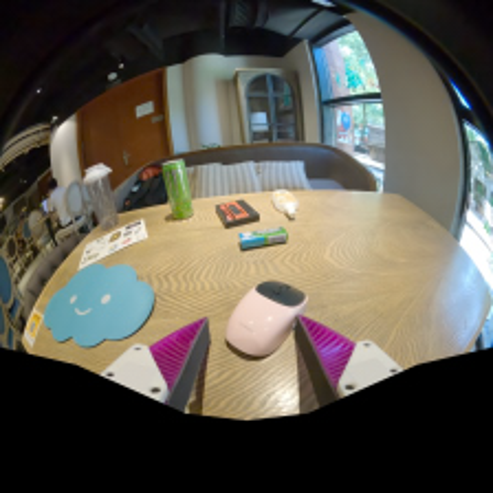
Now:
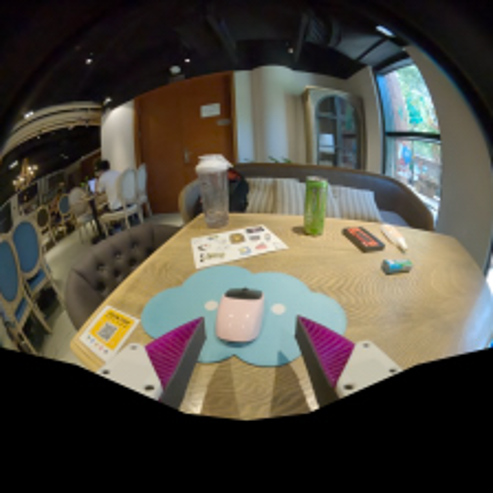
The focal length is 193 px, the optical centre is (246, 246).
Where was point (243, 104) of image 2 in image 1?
[174, 97]
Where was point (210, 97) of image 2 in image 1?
[144, 97]
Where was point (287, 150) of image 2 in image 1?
[220, 135]
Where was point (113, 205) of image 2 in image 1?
[64, 221]
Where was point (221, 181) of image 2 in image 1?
[103, 187]
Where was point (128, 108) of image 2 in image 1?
[72, 122]
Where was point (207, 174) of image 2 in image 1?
[91, 184]
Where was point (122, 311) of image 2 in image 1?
[38, 311]
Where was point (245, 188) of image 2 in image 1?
hidden
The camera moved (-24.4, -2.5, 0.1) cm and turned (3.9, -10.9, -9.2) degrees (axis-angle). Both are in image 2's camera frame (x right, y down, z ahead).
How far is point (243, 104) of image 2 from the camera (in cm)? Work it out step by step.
Same point in image 1: (174, 97)
Lens distortion: too large to triangulate
Estimated depth ≈ 234.7 cm
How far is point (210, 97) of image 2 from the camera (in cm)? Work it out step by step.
Same point in image 1: (144, 97)
Lens distortion: too large to triangulate
Estimated depth ≈ 238.7 cm
